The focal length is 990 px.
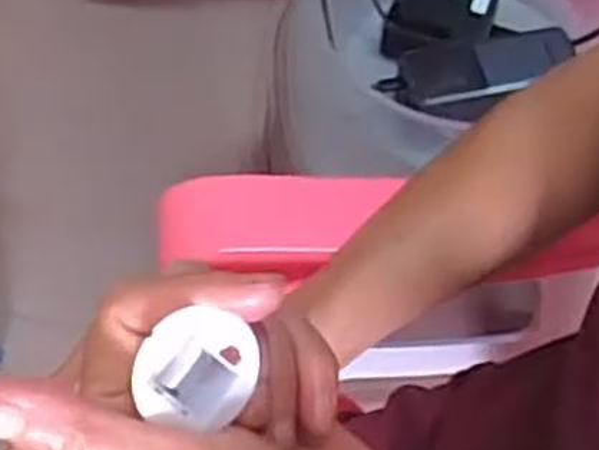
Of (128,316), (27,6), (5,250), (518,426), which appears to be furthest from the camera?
(27,6)

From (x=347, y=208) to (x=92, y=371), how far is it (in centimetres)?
24.2

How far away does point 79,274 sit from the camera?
1068 millimetres

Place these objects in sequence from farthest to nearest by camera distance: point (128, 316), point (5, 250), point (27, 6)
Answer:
point (27, 6)
point (5, 250)
point (128, 316)

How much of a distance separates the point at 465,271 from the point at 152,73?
79.4cm

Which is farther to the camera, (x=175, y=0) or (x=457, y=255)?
(x=175, y=0)

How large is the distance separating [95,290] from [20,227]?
0.350 feet

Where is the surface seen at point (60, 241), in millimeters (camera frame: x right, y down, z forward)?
(-260, 18, 1082)

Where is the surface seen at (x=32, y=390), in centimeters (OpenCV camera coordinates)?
(-6.1, 3.8, 23.0)

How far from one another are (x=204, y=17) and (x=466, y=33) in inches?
20.18

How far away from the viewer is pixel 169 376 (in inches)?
9.69

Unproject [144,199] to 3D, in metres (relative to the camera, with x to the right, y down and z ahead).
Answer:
(-0.175, -0.028, 1.118)

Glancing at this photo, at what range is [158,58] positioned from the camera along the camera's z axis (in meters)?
1.18

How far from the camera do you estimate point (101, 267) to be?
3.559 ft

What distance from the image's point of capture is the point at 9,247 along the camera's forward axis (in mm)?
1064

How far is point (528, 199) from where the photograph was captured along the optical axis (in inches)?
16.91

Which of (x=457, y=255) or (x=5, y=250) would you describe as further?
(x=5, y=250)

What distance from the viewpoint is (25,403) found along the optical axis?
0.23 meters

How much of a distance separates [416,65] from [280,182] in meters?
0.33

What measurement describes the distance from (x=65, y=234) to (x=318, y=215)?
667 mm

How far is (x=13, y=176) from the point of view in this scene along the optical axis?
1.10 metres

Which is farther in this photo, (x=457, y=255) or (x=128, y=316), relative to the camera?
(x=457, y=255)

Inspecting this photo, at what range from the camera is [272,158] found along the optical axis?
0.79 meters
